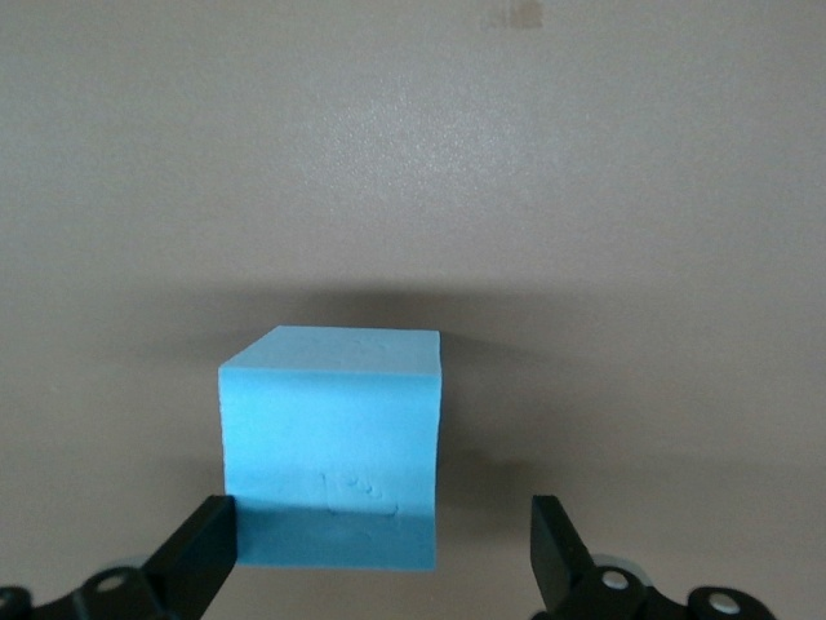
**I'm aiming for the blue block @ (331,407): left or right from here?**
Left

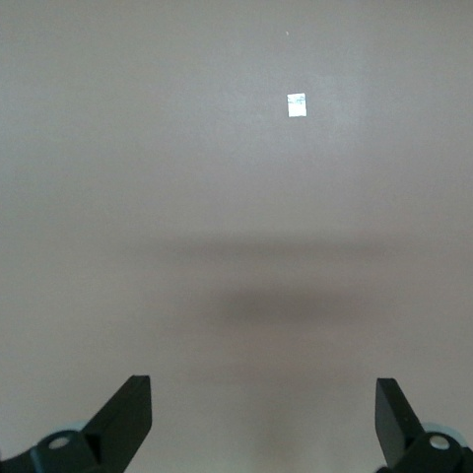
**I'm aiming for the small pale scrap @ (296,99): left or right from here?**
Right

